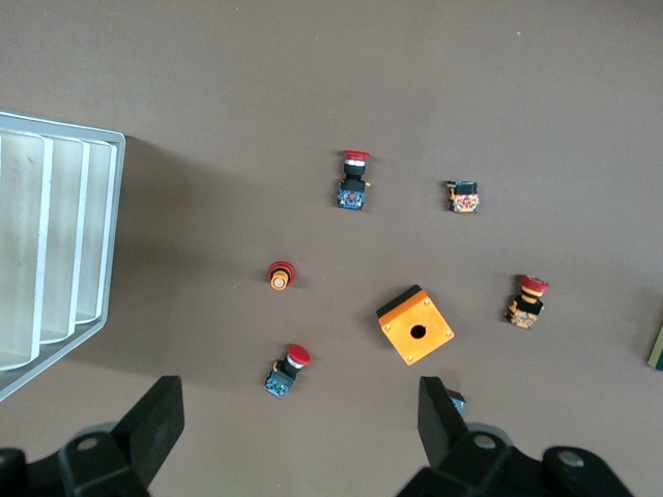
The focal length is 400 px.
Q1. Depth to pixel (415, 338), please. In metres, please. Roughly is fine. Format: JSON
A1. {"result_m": 0.56}

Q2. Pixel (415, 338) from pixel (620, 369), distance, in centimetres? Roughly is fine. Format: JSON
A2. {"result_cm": 37}

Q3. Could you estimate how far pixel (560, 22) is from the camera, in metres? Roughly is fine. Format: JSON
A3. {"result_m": 0.53}

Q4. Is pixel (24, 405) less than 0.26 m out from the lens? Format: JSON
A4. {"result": false}

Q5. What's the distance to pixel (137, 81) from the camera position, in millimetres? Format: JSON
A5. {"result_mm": 533}

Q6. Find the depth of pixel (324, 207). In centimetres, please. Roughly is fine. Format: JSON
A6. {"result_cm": 58}

